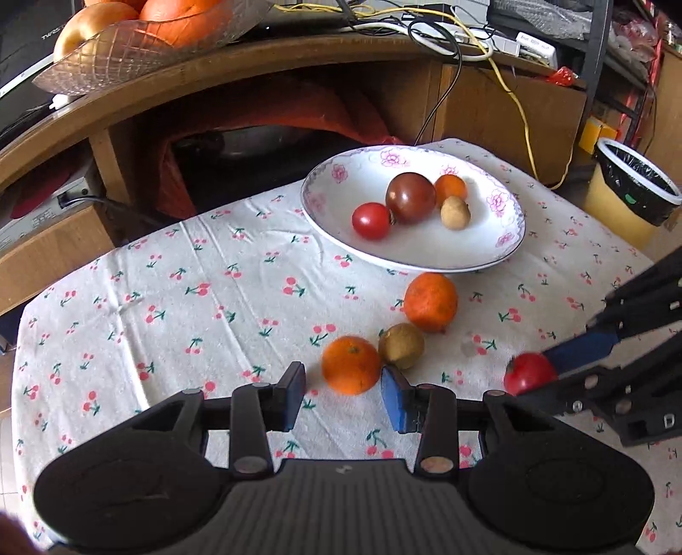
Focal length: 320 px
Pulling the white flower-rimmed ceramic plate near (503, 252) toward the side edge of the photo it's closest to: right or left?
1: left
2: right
2: right
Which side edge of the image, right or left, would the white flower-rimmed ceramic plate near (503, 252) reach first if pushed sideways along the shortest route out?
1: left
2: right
2: right
